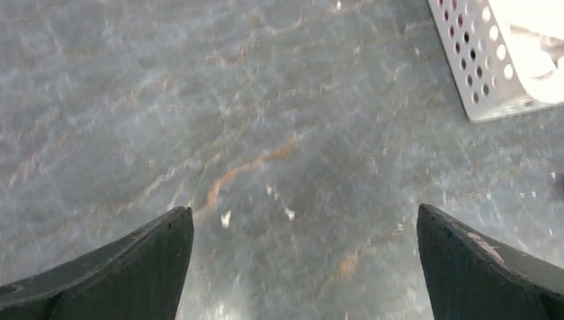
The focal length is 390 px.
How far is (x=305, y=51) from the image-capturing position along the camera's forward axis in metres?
0.33

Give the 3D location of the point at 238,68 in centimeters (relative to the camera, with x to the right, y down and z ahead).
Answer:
(-3.4, -7.3, 31.8)

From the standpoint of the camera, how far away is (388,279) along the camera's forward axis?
0.934 feet

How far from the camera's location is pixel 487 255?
0.09 metres

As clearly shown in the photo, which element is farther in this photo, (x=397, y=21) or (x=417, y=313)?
(x=397, y=21)

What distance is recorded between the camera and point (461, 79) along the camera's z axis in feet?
1.02

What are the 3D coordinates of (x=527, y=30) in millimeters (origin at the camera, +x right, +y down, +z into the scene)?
(168, -89, 255)

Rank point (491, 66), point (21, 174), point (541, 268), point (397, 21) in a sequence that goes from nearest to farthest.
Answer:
point (541, 268)
point (491, 66)
point (21, 174)
point (397, 21)

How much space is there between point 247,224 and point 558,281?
23.2 centimetres

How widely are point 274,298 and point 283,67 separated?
181mm

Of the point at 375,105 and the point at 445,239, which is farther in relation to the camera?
the point at 375,105

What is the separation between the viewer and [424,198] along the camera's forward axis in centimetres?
30.1

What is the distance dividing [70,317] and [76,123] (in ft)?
0.85

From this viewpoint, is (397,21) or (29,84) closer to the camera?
(29,84)

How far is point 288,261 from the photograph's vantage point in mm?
285

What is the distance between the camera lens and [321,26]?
1.087 ft

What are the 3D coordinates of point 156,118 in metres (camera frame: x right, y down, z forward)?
(-0.096, -0.032, 0.305)

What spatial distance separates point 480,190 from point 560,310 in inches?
10.61

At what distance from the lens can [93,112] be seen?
0.30 metres

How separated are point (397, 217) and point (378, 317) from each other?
7.5cm

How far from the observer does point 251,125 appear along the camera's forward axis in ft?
1.01

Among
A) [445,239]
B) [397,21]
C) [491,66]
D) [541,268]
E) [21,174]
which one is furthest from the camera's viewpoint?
[397,21]
